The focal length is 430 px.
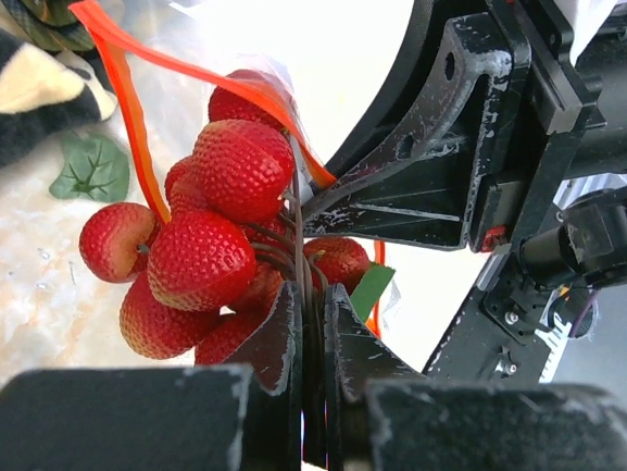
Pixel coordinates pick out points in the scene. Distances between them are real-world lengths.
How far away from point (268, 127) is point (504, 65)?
0.079 meters

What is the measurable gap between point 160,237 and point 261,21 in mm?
411

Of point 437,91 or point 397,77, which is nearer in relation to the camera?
point 437,91

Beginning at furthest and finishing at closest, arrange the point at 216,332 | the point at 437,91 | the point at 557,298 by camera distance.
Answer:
1. the point at 557,298
2. the point at 216,332
3. the point at 437,91

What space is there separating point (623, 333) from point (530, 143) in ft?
1.729

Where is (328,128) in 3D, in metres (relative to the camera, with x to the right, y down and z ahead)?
(0.016, -0.116, 0.462)

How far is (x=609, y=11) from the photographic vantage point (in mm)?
109

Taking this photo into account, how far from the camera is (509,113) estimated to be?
12.2 centimetres

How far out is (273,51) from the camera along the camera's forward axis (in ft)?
1.536

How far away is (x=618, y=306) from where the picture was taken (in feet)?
1.757

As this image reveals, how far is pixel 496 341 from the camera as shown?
44.7 cm

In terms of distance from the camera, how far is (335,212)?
0.593 ft

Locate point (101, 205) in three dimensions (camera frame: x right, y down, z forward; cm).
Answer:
(-17.5, -2.5, 35.0)

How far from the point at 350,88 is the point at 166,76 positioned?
203 mm

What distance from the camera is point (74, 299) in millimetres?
321

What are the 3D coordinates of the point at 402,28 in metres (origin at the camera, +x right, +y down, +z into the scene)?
(0.118, -0.274, 0.561)

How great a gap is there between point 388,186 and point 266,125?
0.053m

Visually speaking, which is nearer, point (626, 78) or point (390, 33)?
point (626, 78)

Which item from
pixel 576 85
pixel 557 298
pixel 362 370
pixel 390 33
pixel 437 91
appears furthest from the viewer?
pixel 390 33

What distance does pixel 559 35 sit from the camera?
108mm

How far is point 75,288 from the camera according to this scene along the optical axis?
324mm

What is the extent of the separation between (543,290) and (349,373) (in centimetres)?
48.2

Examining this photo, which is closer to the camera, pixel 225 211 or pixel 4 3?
pixel 225 211
